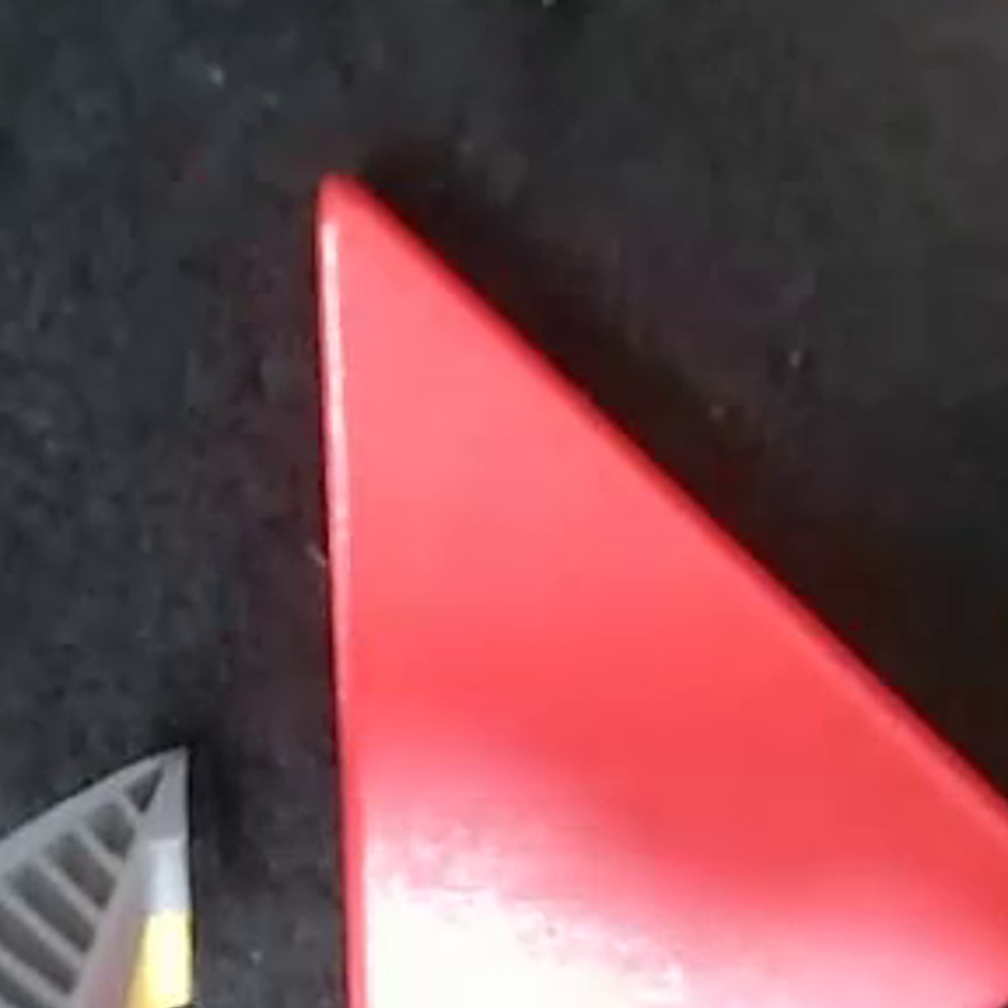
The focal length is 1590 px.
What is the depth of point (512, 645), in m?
0.106
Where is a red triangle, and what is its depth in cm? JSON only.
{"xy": [687, 897], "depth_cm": 11.1}
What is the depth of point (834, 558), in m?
0.106
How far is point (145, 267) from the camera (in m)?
0.102
